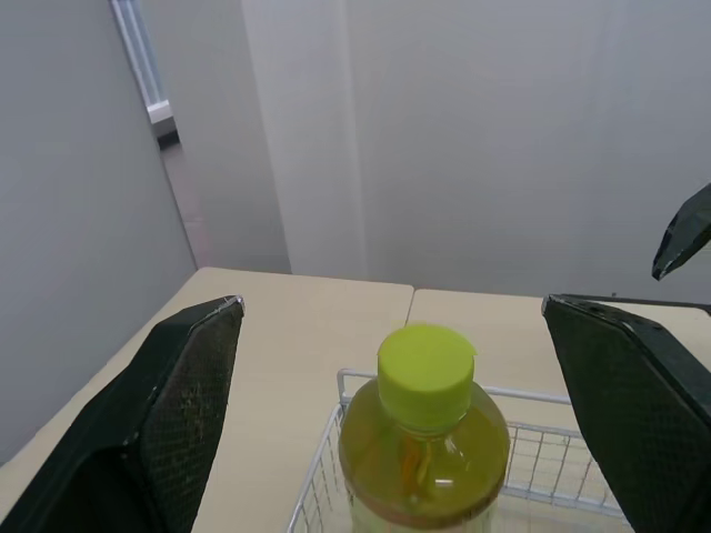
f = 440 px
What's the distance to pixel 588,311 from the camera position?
Approx. 0.086 m.
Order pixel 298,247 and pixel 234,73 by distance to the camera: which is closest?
Pixel 234,73.
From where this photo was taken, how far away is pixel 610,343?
Approx. 0.077 m.
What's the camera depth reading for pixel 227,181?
Approx. 0.814 m.
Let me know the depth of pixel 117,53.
Approx. 0.676 m.
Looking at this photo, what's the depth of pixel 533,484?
Approx. 0.387 m.
